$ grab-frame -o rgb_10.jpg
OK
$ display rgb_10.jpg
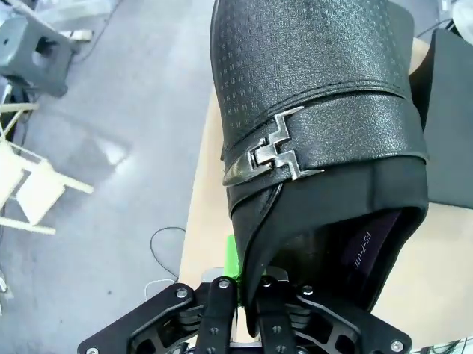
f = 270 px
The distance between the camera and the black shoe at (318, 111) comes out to 3 in.
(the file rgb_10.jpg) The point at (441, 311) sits 15 in from the camera.
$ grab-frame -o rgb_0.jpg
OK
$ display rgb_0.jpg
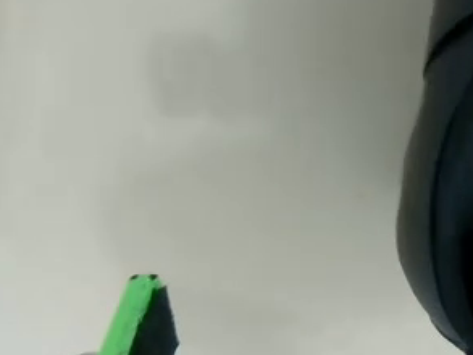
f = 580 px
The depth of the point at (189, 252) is 11 in.
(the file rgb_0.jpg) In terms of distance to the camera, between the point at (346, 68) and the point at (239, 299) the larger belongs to the point at (239, 299).
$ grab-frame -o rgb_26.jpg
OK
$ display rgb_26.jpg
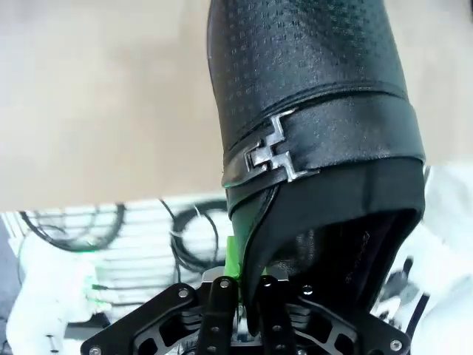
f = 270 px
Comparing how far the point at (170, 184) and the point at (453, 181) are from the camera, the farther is the point at (453, 181).
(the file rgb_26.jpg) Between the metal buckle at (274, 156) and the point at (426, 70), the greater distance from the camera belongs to the point at (426, 70).
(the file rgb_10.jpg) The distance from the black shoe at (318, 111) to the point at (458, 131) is 14 in.
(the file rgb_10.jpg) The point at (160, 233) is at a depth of 49 in.
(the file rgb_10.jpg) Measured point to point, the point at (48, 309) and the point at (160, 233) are 40 in apart.
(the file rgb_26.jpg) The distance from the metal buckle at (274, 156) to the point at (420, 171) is 2 in.
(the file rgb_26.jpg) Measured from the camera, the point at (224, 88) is 4 in away.
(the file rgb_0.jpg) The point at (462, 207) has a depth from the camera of 6 in.
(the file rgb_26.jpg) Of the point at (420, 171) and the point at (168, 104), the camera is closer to the point at (420, 171).
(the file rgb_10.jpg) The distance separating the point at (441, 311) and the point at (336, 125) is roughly 22 in.
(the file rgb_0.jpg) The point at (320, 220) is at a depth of 10 in.
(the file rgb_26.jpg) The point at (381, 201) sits 3 in from the camera.
